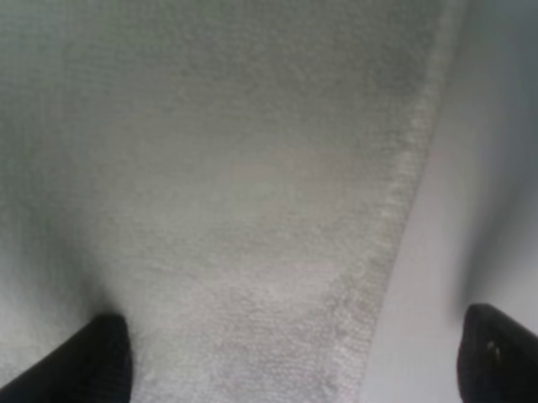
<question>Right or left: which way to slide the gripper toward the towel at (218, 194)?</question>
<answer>left</answer>
